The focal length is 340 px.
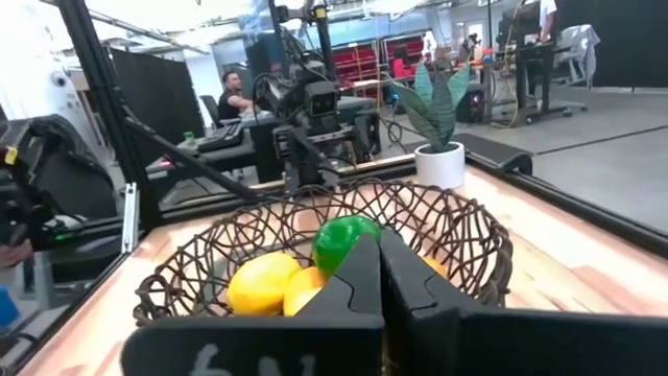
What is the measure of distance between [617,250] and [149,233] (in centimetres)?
82.6

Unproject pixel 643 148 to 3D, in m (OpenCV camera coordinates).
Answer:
(2.714, -0.374, 2.976)

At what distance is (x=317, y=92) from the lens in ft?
1.829

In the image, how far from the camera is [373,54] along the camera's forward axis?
169.16 inches

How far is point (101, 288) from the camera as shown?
0.555 meters

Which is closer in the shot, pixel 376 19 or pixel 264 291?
pixel 264 291

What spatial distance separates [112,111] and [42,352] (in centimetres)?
44.0

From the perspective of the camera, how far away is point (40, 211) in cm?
80.1

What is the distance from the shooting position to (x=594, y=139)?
3.390m

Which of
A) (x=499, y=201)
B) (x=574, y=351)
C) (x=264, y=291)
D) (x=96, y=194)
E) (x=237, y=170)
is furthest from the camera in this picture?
(x=96, y=194)

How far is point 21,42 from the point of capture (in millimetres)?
3306

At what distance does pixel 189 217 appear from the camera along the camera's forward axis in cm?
79.0

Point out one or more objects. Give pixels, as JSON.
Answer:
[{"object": "person", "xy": [232, 89]}]

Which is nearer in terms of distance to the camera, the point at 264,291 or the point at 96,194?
the point at 264,291

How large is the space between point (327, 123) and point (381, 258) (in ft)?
1.708

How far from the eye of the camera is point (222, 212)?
807 millimetres

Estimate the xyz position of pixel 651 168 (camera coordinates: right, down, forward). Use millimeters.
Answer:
(2413, -171, 2576)

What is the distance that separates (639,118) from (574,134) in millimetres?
830
